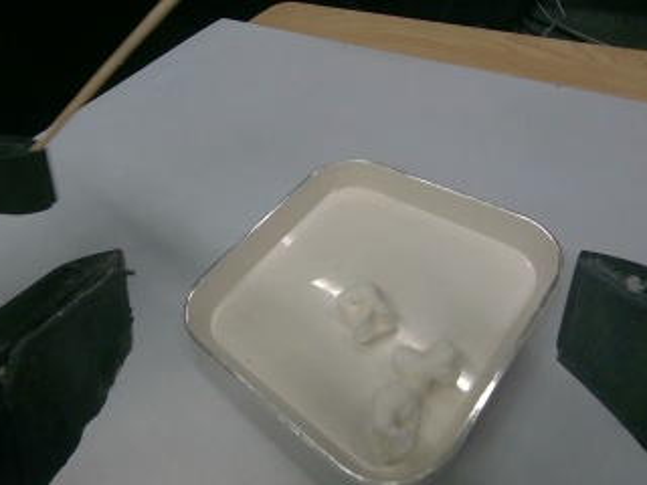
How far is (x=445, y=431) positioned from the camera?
0.179 metres

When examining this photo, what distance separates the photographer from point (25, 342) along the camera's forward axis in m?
0.056

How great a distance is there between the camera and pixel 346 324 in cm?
22.4

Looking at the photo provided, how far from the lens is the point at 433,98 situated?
337mm

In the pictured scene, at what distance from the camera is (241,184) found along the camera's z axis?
0.316m

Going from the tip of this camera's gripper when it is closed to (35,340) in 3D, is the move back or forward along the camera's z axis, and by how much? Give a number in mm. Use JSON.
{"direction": "back", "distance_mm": 55}

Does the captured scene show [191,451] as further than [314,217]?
No

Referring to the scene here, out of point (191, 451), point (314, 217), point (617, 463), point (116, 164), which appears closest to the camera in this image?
point (617, 463)

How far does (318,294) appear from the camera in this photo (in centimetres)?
24.0

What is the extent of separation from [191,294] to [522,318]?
0.535 ft

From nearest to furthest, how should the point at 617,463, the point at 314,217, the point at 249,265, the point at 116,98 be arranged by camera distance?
the point at 617,463, the point at 249,265, the point at 314,217, the point at 116,98

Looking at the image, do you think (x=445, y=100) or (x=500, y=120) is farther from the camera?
(x=445, y=100)

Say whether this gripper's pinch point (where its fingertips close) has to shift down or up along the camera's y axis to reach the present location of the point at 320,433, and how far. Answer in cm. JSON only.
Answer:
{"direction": "down", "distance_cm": 7.5}

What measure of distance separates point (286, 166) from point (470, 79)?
0.158m

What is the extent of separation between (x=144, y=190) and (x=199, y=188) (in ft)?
0.158

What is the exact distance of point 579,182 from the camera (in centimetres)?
25.8

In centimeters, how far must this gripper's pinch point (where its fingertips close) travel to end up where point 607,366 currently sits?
5.9

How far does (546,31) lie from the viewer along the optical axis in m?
1.470

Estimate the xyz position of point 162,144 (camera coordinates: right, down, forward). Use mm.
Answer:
(-139, -85, 371)

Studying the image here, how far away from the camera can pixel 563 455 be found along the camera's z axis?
17.4 cm

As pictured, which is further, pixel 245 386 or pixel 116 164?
pixel 116 164

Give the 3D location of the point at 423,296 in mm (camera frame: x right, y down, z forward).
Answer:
(51, 27, 227)

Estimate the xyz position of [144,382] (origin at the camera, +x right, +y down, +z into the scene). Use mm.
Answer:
(-95, 74, 226)

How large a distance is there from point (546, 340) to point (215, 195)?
0.225 meters

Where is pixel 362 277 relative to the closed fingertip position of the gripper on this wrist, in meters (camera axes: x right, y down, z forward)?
(0.019, 0.011, 0.128)

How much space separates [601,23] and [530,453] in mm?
1696

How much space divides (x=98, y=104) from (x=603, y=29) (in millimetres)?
1573
